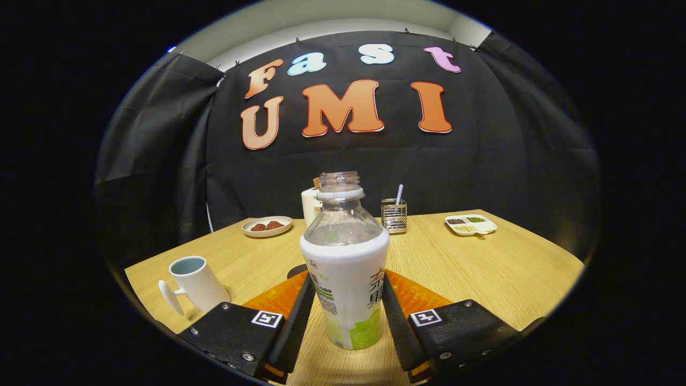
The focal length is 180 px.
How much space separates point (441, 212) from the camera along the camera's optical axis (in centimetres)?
67.6

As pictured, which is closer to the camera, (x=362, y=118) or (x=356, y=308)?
(x=356, y=308)

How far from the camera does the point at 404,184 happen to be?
26.81 inches

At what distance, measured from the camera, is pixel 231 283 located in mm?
261

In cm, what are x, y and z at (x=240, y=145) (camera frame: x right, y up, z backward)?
(-61.2, 35.7, -82.8)

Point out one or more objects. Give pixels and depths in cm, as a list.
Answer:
- straw [399,194]: 55.9 cm
- white-and-green label sleeve [347,279]: 9.9 cm
- light wooden table [482,268]: 24.3 cm
- orange mat [423,295]: 9.5 cm
- white container [310,206]: 46.4 cm

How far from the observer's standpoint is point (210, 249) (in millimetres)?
425

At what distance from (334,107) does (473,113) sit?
66.0 cm

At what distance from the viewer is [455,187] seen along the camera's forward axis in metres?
0.65

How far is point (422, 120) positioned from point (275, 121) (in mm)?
698

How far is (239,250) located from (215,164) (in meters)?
0.82

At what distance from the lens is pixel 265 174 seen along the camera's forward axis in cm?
80.5

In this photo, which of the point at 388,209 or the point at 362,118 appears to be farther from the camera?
the point at 362,118

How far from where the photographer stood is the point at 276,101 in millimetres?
736

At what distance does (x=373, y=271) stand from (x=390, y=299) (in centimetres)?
3.0

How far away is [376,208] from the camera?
718 mm

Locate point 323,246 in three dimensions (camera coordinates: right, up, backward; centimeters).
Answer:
(-1.4, -3.2, -9.9)

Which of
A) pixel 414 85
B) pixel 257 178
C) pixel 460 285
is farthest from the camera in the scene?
pixel 257 178
